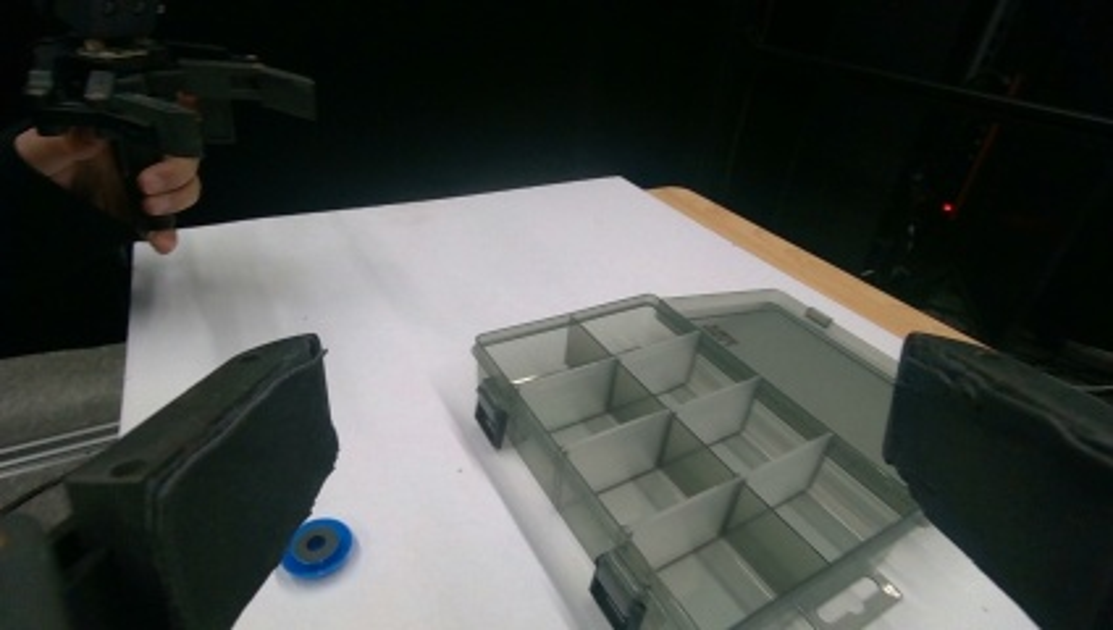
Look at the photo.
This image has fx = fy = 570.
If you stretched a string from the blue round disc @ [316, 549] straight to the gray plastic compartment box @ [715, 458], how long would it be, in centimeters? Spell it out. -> eighteen centimetres
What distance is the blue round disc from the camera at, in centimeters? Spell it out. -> twenty-five centimetres
